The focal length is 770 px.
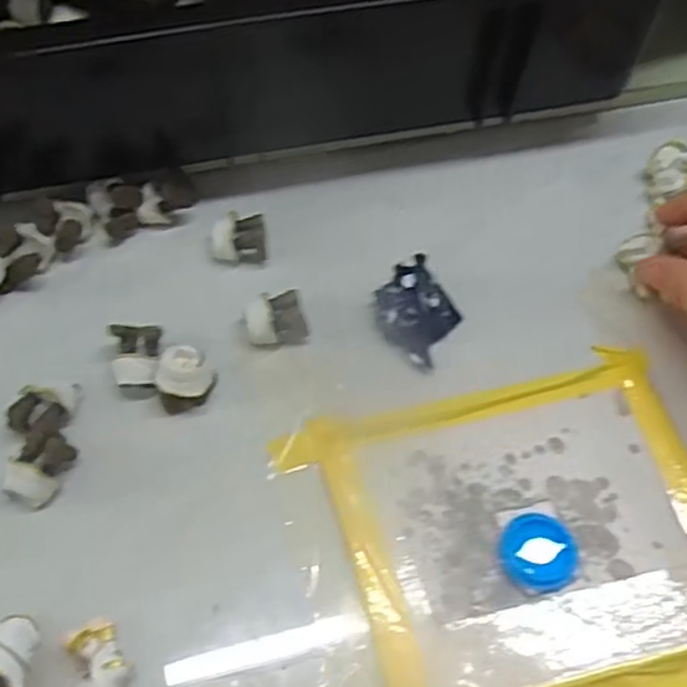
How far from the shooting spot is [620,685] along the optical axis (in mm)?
284

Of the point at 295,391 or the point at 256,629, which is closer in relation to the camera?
the point at 256,629

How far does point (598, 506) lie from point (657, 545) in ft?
0.087

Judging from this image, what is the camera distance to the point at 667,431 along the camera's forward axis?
339mm

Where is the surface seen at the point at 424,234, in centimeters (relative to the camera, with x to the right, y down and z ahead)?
(4.0, -5.5, 39.3)

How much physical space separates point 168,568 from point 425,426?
0.122 meters

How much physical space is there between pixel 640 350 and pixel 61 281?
0.274 meters

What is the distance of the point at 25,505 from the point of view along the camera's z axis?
0.308 metres

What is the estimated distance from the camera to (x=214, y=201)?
1.288 ft

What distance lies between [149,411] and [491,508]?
5.91 inches

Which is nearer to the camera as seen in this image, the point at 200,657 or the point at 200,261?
the point at 200,657

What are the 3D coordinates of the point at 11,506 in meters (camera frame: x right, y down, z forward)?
(-0.136, 0.067, 0.307)

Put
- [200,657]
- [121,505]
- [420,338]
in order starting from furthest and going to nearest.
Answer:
[420,338], [121,505], [200,657]

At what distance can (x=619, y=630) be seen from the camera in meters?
0.296

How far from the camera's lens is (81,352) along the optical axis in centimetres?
34.3

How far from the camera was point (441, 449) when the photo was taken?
329mm

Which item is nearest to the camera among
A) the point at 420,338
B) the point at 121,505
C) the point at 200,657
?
the point at 200,657

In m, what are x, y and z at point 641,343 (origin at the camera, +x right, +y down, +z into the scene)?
(0.136, 0.000, 0.364)

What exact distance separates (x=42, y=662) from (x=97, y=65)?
0.306m

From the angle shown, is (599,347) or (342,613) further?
(599,347)

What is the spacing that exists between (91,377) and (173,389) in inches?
1.68

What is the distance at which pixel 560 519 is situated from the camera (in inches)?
12.46

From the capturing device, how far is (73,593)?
289mm
